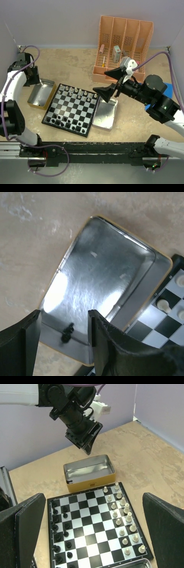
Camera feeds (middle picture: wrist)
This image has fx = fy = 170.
1. Quick one: fingertip distance to the tin at x=102, y=280? (in inches) Round it.
approx 5 inches
